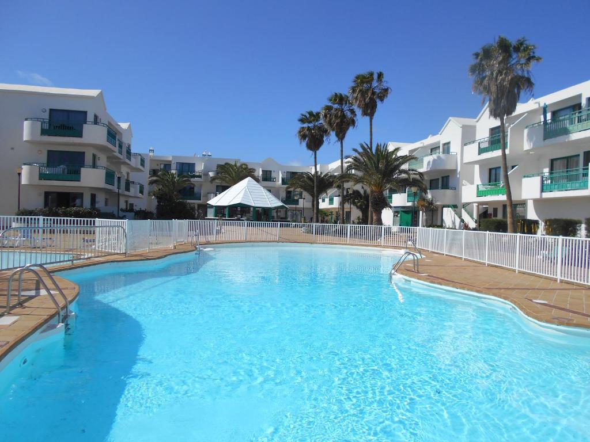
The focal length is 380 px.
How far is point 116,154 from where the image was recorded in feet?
103

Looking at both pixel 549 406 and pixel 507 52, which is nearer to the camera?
pixel 549 406

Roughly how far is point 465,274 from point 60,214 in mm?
25085

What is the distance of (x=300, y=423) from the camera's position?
13.1 ft

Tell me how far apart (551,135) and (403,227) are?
364 inches

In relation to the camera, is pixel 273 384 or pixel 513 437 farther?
pixel 273 384

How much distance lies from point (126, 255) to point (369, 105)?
23.2m

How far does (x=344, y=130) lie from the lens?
33094 millimetres

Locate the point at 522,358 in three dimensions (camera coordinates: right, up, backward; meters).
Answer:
(3.46, -2.09, -5.76)

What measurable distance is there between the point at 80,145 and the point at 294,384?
95.2ft

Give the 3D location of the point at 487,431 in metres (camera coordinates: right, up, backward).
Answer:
(1.97, -2.16, -3.89)

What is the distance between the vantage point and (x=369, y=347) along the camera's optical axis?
6.19 m

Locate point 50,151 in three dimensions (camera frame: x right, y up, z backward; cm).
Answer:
(-1799, 515, -2789)

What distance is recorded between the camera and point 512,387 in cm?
484

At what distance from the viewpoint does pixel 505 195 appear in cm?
2391

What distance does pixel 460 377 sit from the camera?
507 centimetres

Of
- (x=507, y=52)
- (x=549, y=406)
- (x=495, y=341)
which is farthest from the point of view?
(x=507, y=52)

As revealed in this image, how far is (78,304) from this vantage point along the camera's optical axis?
26.1 ft

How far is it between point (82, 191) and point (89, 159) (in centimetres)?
252

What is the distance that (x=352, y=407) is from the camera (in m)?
4.33

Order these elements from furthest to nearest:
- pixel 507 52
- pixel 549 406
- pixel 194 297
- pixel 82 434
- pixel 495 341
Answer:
pixel 507 52 → pixel 194 297 → pixel 495 341 → pixel 549 406 → pixel 82 434

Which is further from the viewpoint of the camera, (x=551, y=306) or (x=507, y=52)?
(x=507, y=52)

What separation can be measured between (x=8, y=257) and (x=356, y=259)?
13.0 meters
